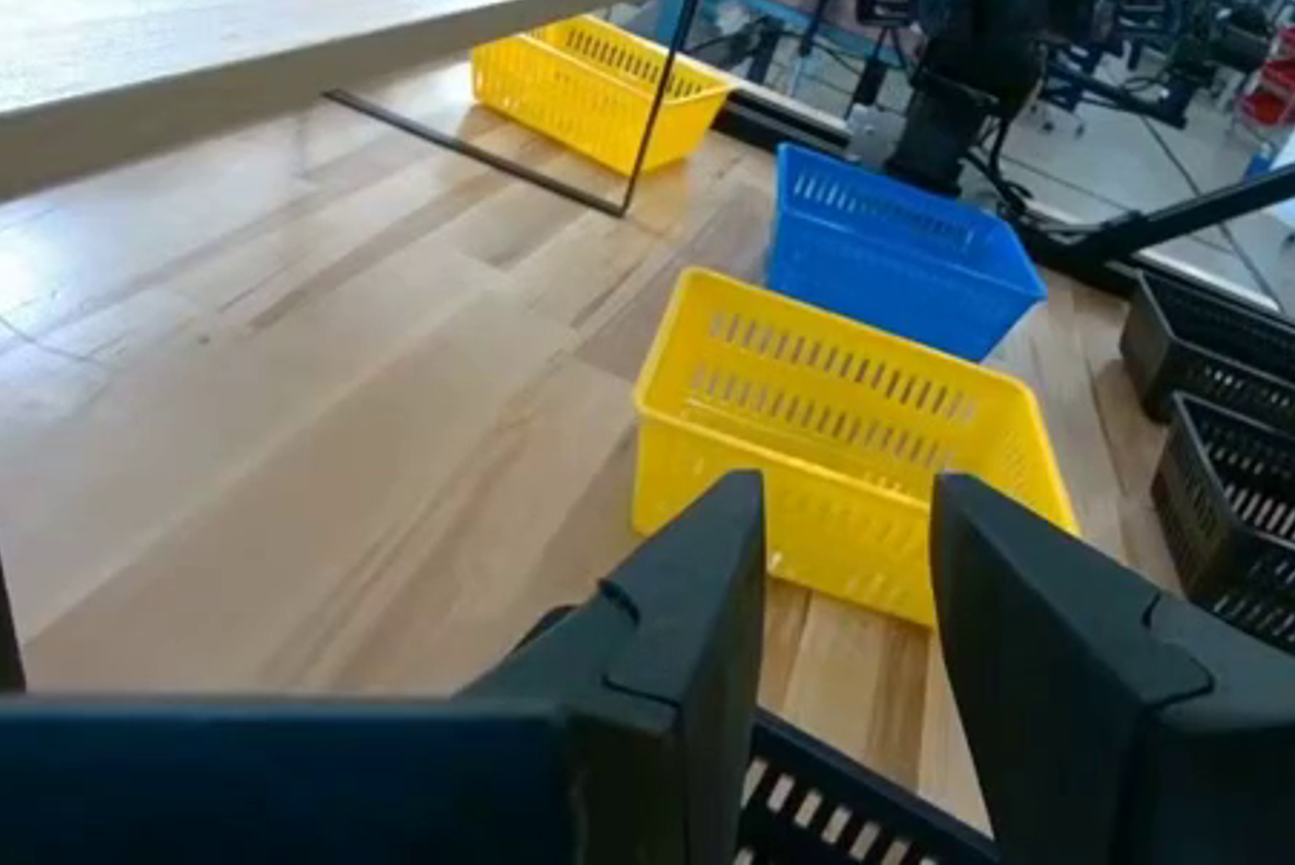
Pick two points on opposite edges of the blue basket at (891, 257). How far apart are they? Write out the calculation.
True size ≈ 13.9 cm
Opposite edges: (779, 216), (1031, 305)
Size in the image = sqrt((1031 - 779)^2 + (305 - 216)^2) = 267 px
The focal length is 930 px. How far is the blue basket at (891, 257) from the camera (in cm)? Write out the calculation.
Distance from the camera = focal length * true size / size in the image = 930 * 13.9 / 267 = 48.4 cm
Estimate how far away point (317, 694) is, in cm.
23.7
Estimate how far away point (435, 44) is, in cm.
24.7
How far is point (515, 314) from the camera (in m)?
0.42
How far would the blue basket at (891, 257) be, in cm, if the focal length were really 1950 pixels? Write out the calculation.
Distance from the camera = focal length * true size / size in the image = 1950 * 13.9 / 267 = 101.5 cm
